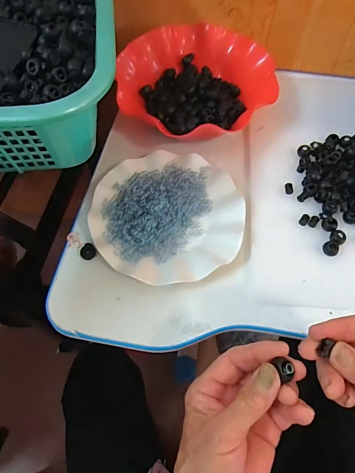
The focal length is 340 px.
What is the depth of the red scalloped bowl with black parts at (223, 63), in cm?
49.3
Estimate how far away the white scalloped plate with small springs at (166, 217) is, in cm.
41.2
